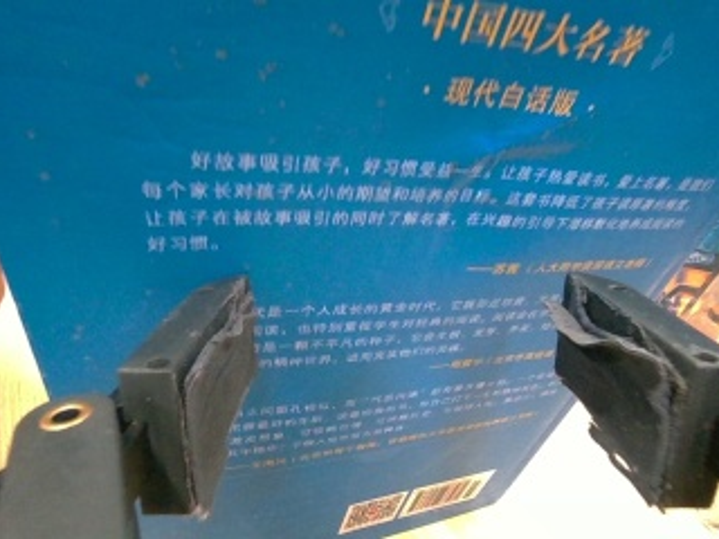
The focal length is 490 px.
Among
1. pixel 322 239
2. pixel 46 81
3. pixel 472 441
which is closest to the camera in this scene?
pixel 46 81

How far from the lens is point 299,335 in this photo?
0.113 metres

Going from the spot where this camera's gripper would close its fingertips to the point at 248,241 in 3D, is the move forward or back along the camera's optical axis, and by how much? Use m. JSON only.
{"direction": "back", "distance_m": 0.023}

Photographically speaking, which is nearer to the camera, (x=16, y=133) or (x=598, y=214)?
(x=16, y=133)

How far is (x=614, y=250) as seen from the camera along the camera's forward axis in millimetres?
117

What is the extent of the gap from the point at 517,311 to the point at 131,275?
9.5 centimetres

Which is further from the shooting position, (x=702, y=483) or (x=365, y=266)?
(x=365, y=266)

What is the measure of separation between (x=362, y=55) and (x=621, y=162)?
7.4 centimetres

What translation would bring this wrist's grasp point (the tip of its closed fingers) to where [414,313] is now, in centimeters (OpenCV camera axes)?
(0.5, 0.3, 1.9)

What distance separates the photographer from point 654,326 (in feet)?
0.254

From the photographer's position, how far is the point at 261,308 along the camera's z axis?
114mm

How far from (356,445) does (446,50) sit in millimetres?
132

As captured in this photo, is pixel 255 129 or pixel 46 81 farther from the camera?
pixel 255 129

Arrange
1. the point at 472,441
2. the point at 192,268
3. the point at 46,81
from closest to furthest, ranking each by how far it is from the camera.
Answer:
the point at 46,81
the point at 192,268
the point at 472,441

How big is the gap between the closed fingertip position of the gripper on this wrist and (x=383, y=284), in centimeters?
1.2

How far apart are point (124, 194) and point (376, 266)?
5.9 cm

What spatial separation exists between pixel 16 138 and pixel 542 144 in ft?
0.314

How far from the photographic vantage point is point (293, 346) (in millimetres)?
111

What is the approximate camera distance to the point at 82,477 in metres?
0.053

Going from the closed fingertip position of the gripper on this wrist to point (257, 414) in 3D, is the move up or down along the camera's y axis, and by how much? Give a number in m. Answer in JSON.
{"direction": "down", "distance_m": 0.031}

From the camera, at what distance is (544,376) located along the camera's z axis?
0.553 ft

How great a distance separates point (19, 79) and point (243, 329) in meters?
0.048

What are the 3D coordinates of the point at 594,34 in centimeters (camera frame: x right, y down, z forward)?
(4.5, -4.5, 9.3)

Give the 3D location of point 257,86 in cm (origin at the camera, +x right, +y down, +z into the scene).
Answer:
(-1.5, -2.6, 7.0)

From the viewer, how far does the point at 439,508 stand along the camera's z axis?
0.222 meters

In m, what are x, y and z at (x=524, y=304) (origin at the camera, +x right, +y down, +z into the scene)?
(0.044, 0.009, 0.128)

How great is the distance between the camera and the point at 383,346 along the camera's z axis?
0.137 m
